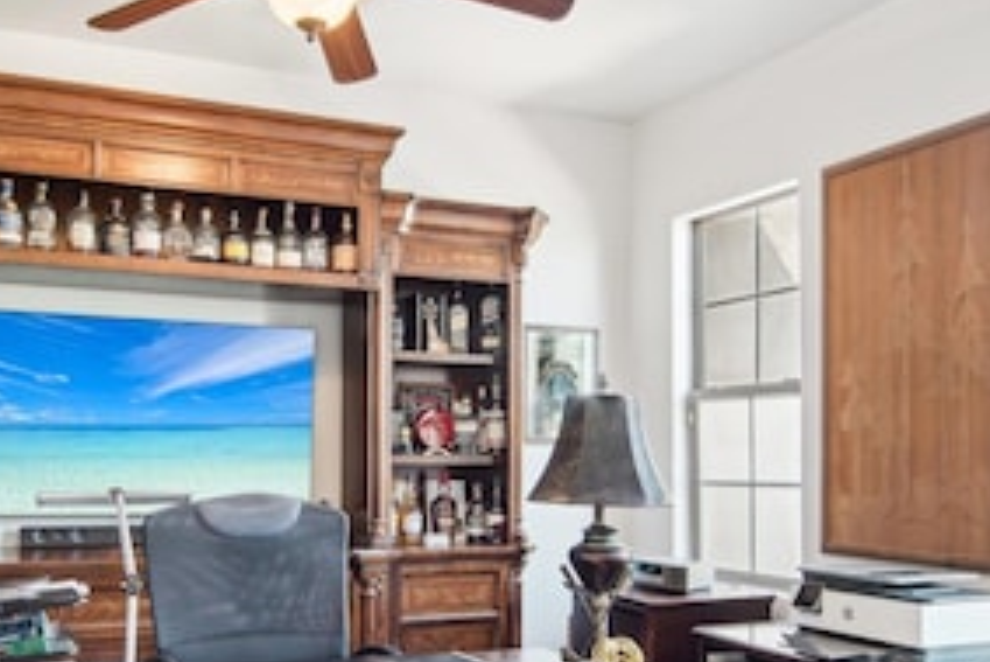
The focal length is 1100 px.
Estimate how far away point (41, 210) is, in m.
3.72
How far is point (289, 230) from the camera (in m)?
4.04
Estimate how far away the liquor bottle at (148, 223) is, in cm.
384.4
